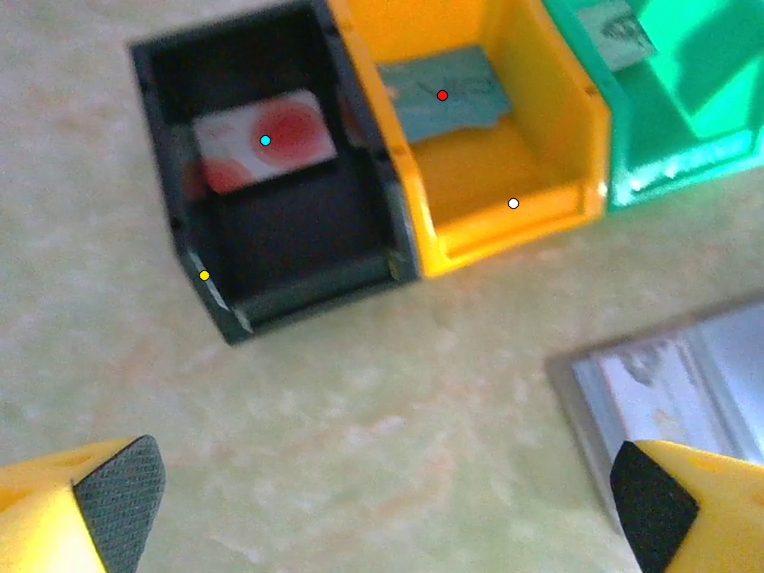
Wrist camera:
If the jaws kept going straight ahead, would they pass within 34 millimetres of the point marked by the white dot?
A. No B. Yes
A
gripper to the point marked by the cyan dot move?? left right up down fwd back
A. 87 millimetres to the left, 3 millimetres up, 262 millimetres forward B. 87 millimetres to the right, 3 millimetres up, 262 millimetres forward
A
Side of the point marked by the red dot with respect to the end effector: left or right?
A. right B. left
A
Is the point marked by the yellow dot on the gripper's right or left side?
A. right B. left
B
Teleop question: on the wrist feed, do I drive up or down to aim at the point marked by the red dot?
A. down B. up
B
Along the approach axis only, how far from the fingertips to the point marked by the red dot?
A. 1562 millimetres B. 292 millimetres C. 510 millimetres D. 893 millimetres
B
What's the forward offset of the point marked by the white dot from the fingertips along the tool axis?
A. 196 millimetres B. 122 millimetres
A
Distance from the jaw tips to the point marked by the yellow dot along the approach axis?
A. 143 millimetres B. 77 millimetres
A
